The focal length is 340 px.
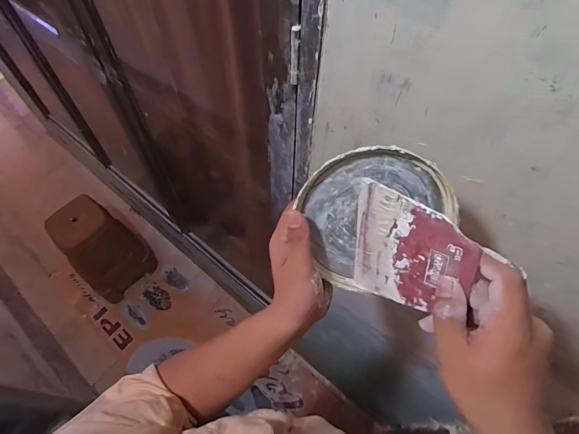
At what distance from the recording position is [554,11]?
0.285m

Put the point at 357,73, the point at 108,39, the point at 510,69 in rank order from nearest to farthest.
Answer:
the point at 510,69
the point at 357,73
the point at 108,39

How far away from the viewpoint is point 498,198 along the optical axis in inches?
16.65

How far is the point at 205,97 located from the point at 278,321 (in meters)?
1.239

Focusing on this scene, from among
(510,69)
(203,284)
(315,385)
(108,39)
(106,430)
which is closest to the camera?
(106,430)

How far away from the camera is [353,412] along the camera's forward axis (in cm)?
173.4

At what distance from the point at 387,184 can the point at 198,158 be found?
1.576 m

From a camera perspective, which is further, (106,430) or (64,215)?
(64,215)

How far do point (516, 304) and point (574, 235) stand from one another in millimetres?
212

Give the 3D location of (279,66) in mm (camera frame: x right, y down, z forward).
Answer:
(-17, -228, 518)

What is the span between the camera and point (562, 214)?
1.287 ft

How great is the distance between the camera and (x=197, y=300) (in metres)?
1.971

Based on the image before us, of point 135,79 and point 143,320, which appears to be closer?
point 135,79

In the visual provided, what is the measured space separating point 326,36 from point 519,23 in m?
0.195

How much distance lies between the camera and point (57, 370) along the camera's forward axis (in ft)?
5.735

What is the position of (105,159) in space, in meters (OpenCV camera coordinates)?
(-1.077, -0.334, 1.875)

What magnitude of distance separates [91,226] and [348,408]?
1583 millimetres

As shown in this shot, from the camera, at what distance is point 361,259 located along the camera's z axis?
1.175ft

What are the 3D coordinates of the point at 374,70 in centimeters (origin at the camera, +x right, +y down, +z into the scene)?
(9.7, -17.2, 41.3)

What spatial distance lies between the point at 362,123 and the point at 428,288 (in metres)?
0.252

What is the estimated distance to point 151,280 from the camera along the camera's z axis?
1.919 m

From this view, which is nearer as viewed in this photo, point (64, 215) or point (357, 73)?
point (357, 73)

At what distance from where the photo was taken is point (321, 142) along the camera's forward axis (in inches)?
21.76
